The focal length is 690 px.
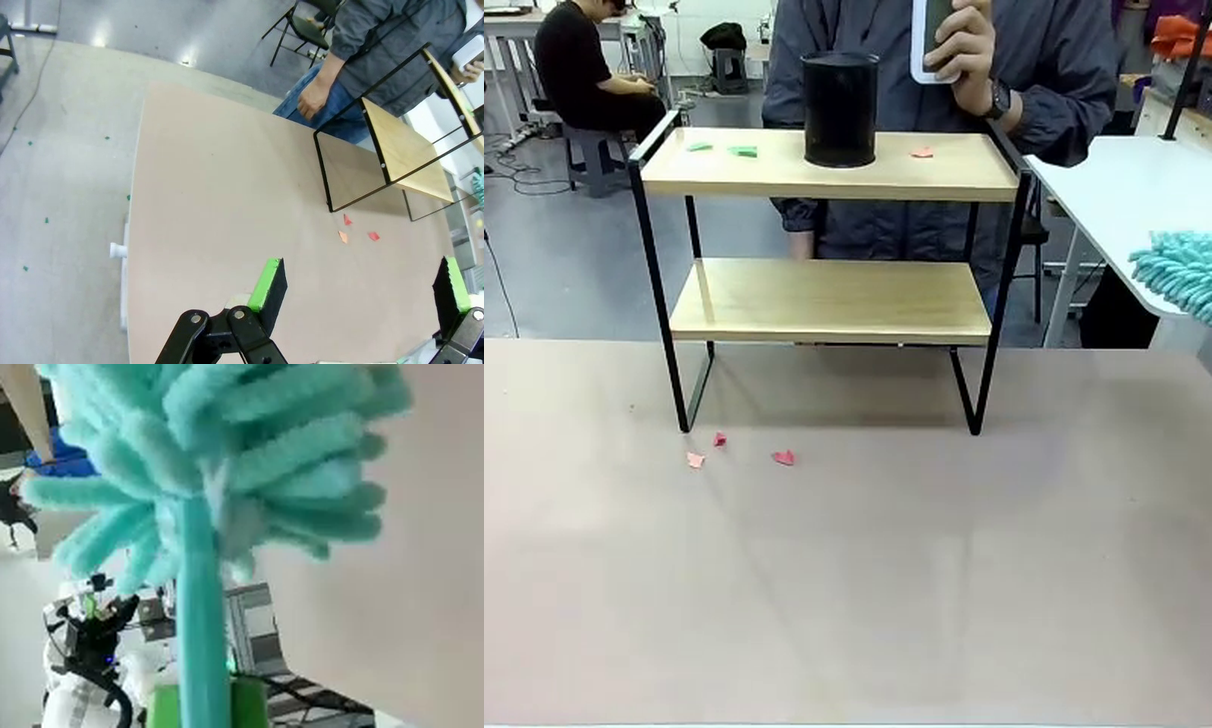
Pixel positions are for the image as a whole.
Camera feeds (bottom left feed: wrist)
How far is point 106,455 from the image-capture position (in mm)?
132

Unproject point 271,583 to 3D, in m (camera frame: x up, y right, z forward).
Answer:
(-0.065, 0.053, 1.182)

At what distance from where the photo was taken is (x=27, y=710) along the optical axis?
5.848m

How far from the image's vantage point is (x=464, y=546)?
0.550 meters

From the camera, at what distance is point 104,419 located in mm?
133

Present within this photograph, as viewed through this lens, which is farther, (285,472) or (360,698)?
(360,698)

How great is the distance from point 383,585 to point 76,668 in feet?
2.017

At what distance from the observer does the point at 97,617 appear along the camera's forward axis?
1.126 meters

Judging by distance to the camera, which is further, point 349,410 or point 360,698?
point 360,698

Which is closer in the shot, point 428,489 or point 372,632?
point 428,489

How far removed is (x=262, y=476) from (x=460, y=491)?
1.472 ft

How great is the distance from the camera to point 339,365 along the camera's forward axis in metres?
0.127

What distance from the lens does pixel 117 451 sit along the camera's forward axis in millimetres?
131

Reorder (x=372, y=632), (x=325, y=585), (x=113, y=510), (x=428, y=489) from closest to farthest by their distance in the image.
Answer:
(x=113, y=510) → (x=428, y=489) → (x=372, y=632) → (x=325, y=585)

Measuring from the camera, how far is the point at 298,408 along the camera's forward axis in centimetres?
13.0

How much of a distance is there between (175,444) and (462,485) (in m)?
0.453

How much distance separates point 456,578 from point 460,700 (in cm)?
11.6

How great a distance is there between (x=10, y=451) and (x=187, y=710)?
6.538 metres

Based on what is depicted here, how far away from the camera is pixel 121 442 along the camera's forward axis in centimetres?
13.1

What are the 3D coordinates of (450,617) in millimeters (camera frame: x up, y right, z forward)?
(-63, 188, 593)

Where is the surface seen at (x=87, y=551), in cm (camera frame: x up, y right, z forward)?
(-0.1, -3.4, 14.8)

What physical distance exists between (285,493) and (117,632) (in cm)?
105.5

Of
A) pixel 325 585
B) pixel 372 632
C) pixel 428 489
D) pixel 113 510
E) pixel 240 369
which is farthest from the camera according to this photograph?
pixel 325 585
